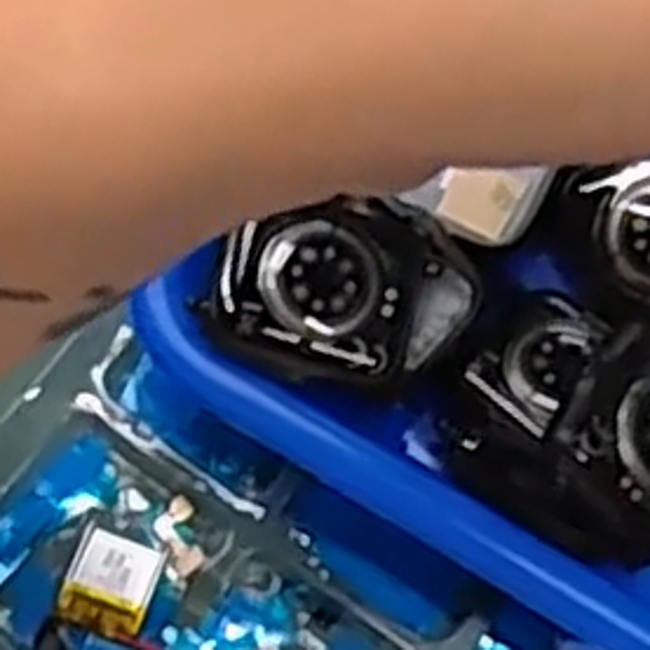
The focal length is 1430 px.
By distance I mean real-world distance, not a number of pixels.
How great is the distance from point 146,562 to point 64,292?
14.2 centimetres

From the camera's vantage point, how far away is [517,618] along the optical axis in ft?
1.013

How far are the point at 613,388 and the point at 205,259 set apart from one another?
0.273ft

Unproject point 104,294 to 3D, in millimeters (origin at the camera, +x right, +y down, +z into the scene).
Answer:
(-28, -4, 178)

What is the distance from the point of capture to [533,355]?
29.4cm

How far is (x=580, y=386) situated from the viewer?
0.933ft

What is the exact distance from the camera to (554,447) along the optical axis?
0.915 ft

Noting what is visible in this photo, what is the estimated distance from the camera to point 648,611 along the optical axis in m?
0.301

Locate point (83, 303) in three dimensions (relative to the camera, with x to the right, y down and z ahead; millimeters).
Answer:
(-30, -3, 176)

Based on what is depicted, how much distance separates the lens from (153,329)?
0.923 ft

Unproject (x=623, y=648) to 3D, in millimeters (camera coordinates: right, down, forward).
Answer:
(61, 67, 299)

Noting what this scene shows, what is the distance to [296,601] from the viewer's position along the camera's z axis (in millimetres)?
304

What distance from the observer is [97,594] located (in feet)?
0.964

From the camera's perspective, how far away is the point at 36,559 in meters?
0.306

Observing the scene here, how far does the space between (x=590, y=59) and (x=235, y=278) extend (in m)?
0.162
